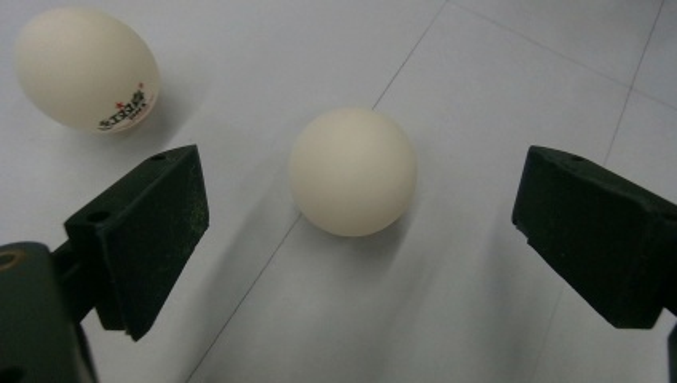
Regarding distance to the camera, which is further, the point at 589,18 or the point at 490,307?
the point at 589,18

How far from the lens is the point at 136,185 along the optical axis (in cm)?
6.5

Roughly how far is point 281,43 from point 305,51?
0.011 meters

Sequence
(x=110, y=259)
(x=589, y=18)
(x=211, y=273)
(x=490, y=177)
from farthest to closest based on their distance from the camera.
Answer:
(x=589, y=18), (x=490, y=177), (x=211, y=273), (x=110, y=259)

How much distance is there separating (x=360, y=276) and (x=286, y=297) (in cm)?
2.5

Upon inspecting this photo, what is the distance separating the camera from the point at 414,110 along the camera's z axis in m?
0.143

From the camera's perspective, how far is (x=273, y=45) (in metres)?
0.151

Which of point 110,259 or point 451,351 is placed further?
point 451,351

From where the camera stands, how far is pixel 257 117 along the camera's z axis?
13.7cm

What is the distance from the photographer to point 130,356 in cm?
10.4

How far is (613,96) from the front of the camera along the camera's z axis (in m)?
0.154

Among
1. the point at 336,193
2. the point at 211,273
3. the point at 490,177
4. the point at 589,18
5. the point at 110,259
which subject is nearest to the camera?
the point at 110,259

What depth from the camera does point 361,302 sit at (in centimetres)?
11.4

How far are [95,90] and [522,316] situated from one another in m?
0.156

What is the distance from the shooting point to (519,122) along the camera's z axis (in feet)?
0.476

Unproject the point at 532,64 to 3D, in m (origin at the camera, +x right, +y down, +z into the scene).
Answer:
(0.090, -0.058, 0.158)

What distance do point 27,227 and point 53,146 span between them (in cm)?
3.1

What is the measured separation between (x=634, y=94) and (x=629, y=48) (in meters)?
0.028

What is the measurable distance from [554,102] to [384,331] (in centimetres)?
12.2

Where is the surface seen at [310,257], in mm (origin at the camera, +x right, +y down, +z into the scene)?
(-9, 23, 118)

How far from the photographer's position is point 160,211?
66 millimetres

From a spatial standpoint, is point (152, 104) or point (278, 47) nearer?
point (152, 104)

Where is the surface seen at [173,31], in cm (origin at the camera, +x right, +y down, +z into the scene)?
(-7.2, -7.0, 15.1)
